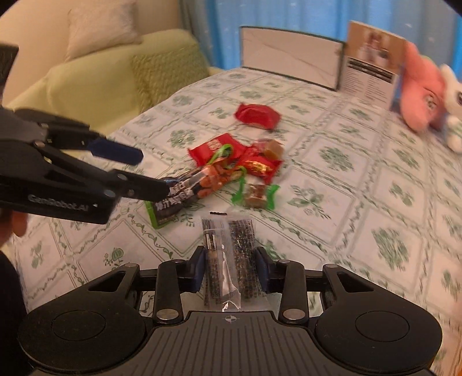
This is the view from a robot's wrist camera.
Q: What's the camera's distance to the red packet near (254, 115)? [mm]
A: 299 mm.
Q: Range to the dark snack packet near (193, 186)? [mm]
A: 205 mm.
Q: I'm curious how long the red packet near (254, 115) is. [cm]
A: 6.5 cm.
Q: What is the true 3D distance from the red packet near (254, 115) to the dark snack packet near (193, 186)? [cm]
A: 16.1 cm.
